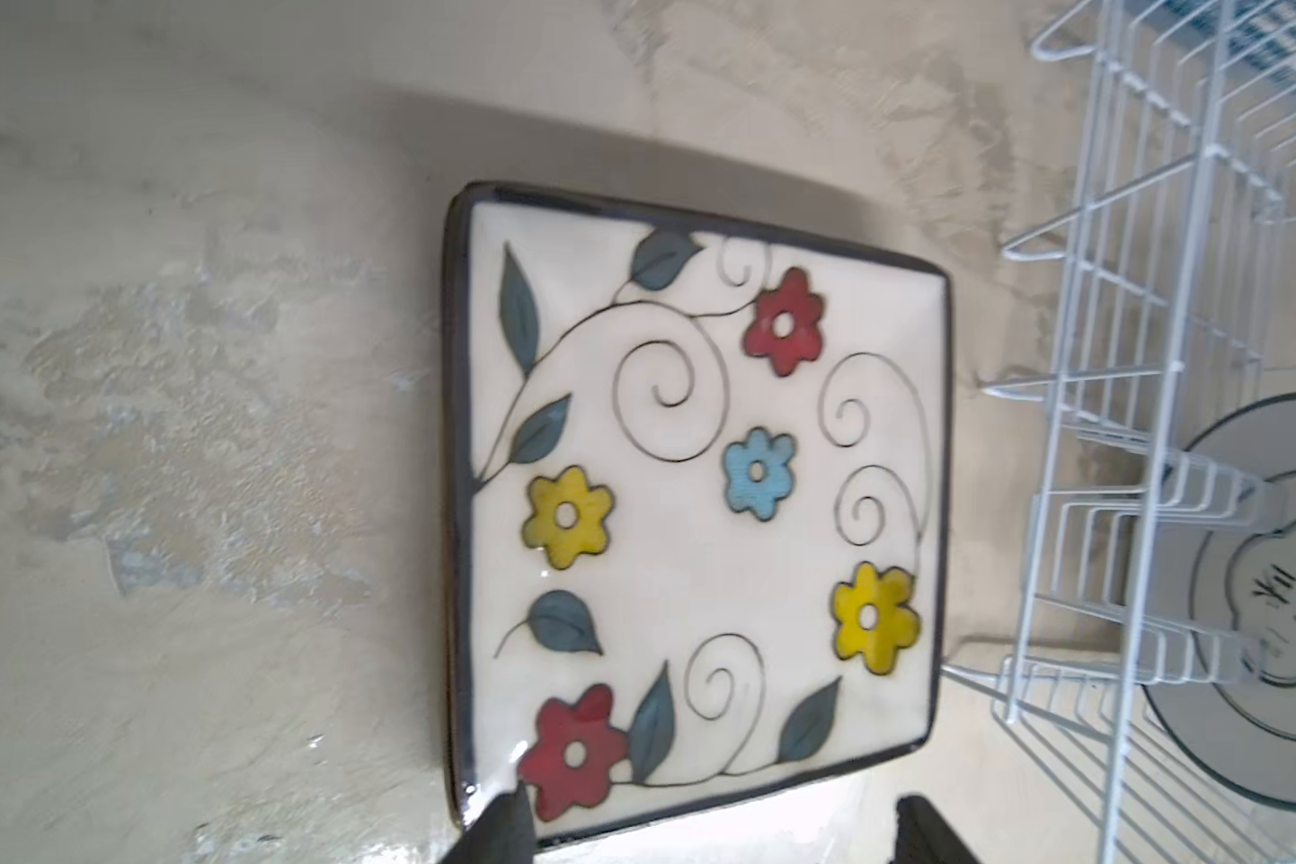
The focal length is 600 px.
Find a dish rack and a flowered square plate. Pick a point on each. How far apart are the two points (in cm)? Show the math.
Dish rack: pixel (1276, 78), depth ~ 49.0 cm
Flowered square plate: pixel (701, 370), depth ~ 23.6 cm
Gap across the image ~ 53.7 cm
Depth gap = 49.0 - 23.6 = 25.4 cm
Distance = sqrt(gap across the image**2 + depth gap**2) = sqrt(53.7**2 + 25.4**2) = 59.4 cm
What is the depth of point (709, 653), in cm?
24.6
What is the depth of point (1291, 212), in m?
0.495
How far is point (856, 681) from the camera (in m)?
0.280
